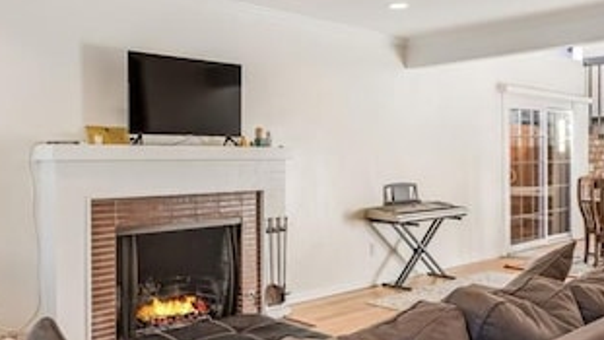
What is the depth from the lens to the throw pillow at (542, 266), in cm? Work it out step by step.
Opposite edges: (505, 287), (573, 256)
True span across the view ≈ 27.6 cm
Apparent span = √((573 - 505)² + (287 - 256)²) = 75 px
Focal length ≈ 620 px
Distance from the camera = focal length · true span / apparent span = 620 · 27.6 / 75 = 228.2 cm
